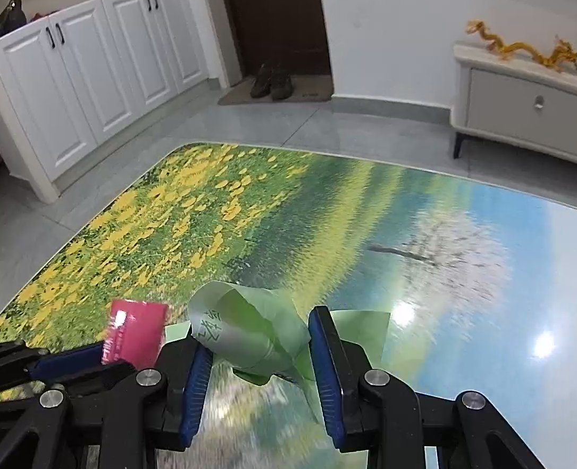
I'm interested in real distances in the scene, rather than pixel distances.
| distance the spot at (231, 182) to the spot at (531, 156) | 135 centimetres. |
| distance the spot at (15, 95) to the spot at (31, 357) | 164 centimetres. |
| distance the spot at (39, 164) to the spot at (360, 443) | 183 centimetres. |
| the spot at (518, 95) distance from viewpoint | 85 centimetres. |
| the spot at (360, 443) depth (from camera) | 7 centimetres. |
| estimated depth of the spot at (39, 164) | 130 centimetres. |
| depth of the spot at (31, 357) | 14 centimetres. |
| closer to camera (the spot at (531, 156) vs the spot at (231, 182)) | The spot at (231, 182). |
